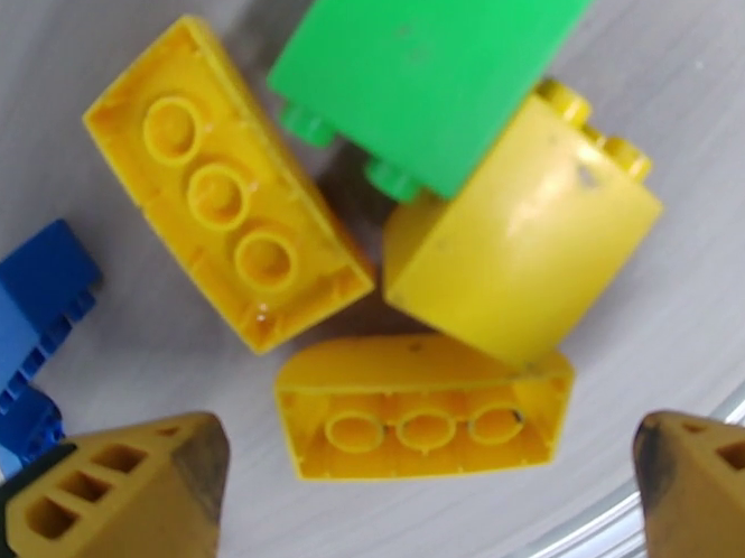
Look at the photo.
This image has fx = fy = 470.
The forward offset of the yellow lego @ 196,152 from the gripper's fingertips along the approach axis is 22mm.
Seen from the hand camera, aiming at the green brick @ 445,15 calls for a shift up.
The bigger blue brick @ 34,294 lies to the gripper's left.
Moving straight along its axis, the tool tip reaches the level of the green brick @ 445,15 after 6mm.
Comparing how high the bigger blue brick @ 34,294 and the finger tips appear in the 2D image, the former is higher.
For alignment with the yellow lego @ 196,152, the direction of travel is left.
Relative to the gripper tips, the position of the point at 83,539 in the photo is lower.
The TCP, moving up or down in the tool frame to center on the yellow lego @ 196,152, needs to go 58mm up.
